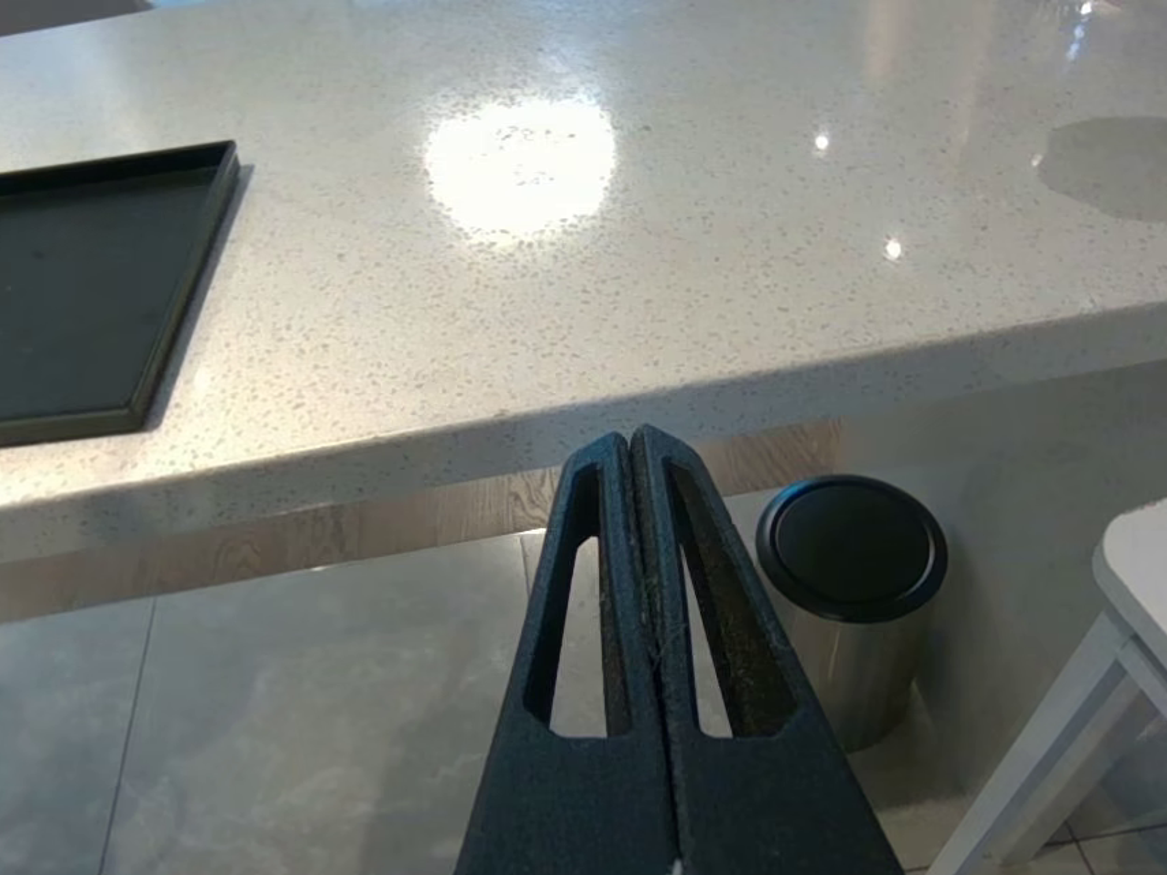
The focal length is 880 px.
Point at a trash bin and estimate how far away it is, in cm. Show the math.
Pixel: (851, 541)
Edges: (815, 479), (911, 681)
Apparent size = √((911 − 815)² + (681 − 479)²) = 224 px
Actual size ≈ 26.4 cm
Distance from the camera = focal length × actual size / apparent size = 880 × 26.4 / 224 = 103.7 cm
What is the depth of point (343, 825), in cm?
112.7
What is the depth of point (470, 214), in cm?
49.8
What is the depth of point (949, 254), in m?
0.429
